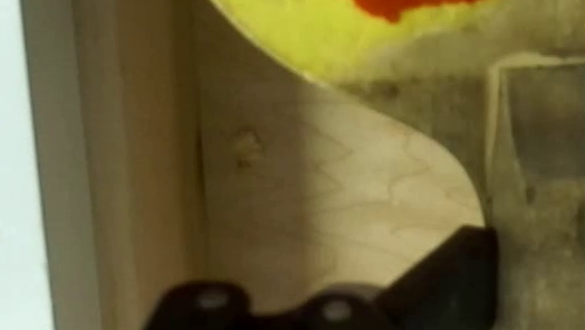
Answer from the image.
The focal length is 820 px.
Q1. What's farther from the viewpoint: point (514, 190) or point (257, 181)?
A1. Point (257, 181).

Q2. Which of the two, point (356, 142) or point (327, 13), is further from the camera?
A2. Point (356, 142).

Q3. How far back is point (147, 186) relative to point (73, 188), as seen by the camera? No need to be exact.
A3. 2 inches.

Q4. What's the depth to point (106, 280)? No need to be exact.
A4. 9 inches.

